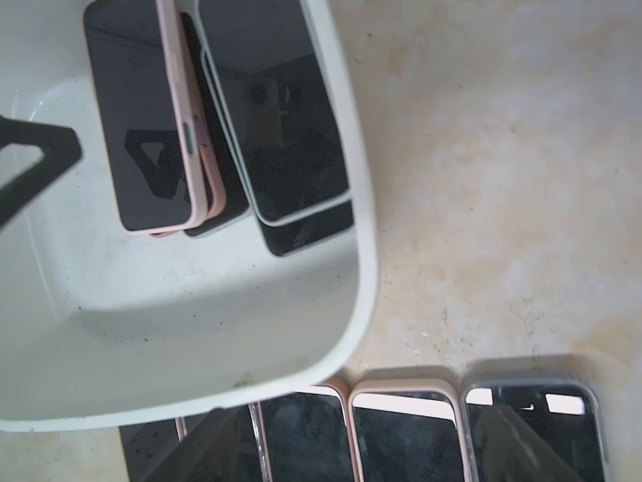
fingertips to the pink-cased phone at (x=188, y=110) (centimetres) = 11.0 to the left / 4.2 up / 15.8 forward
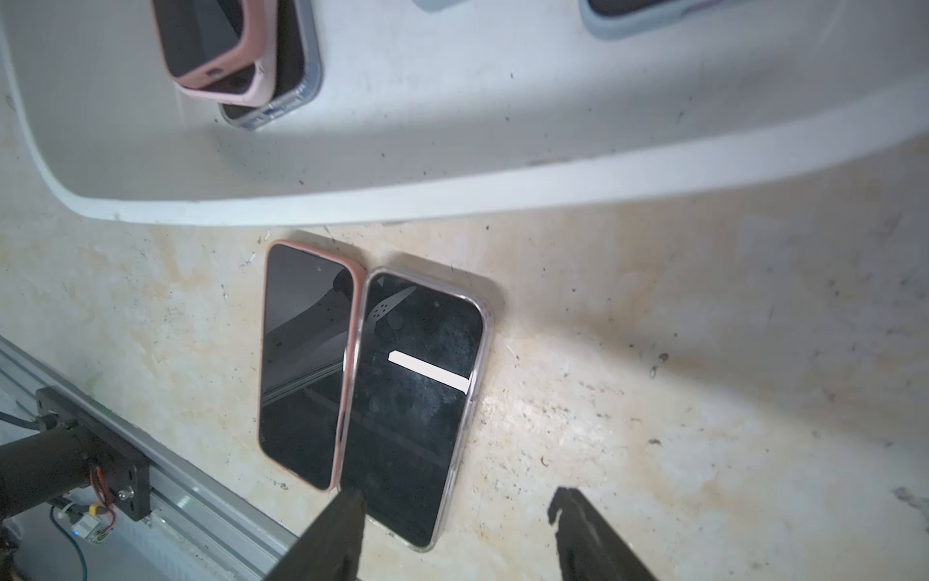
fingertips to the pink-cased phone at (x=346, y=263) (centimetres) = 6.3 to the left / 2.6 up / 10.6 forward
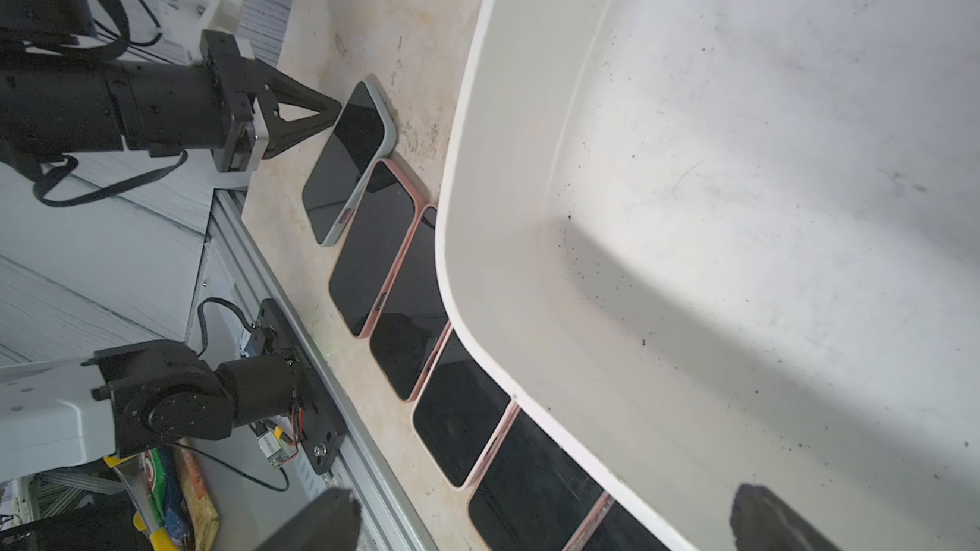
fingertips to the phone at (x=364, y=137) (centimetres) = 17.0 to the left / 1.7 up / 31.1 forward
